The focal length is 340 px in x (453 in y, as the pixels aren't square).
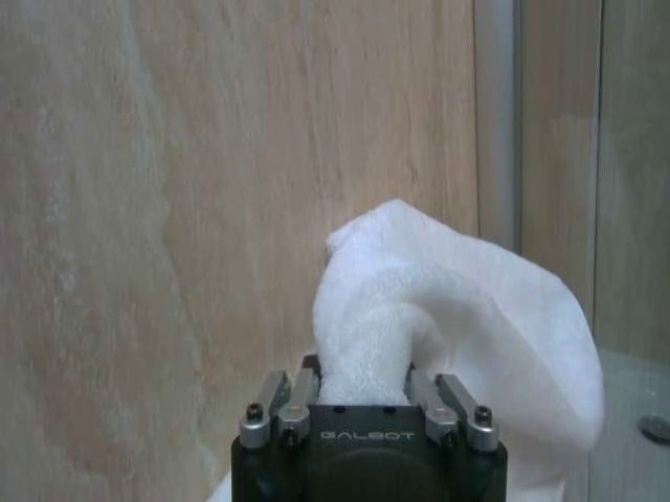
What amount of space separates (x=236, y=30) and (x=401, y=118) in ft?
0.490

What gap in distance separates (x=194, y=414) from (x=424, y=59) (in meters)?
0.270

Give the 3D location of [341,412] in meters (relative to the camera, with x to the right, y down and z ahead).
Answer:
(0.000, 0.046, 0.133)

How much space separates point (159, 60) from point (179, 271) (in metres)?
0.071

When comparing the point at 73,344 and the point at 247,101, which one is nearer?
the point at 73,344

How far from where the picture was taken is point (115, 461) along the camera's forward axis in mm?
149

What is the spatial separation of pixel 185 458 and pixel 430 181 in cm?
25.8

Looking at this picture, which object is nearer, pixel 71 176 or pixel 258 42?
pixel 71 176

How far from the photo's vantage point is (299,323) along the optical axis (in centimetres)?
21.8

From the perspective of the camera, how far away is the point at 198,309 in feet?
0.556

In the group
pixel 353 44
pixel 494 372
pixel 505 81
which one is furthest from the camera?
pixel 505 81

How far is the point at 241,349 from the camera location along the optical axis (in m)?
0.189

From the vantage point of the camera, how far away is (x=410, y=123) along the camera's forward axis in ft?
0.953

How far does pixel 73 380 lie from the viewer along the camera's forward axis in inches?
5.32

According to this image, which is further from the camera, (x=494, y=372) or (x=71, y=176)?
(x=494, y=372)

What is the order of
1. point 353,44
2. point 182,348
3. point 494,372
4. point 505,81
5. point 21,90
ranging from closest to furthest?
1. point 21,90
2. point 182,348
3. point 494,372
4. point 353,44
5. point 505,81

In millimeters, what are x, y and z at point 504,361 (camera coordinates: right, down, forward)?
(93, 46, 195)

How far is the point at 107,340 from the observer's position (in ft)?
0.466

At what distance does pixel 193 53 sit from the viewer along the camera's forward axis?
0.157 m

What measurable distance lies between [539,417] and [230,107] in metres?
0.222

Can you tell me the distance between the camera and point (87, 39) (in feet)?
0.422

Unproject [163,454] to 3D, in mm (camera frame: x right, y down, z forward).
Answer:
(-86, 72, 163)

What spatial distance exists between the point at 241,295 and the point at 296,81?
99mm
